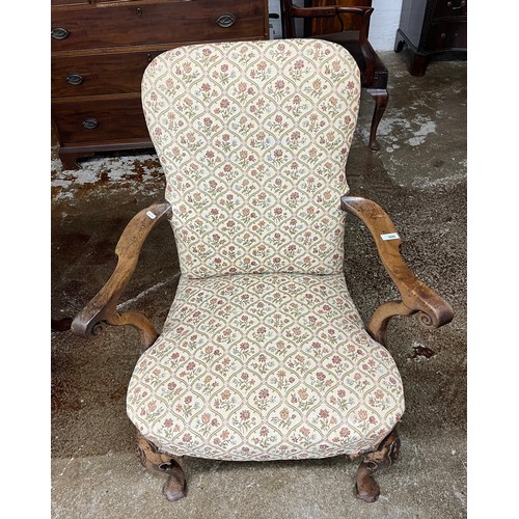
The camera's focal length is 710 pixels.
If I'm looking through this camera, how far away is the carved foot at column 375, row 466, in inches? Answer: approximately 58.7 in
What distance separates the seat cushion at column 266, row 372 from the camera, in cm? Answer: approximately 139.2 cm
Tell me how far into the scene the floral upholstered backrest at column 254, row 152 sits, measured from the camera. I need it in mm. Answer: approximately 1511 mm
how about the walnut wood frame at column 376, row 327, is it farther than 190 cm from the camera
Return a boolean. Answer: false
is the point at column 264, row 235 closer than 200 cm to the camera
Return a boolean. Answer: true
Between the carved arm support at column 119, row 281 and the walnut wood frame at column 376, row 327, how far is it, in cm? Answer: approximately 53.8 cm
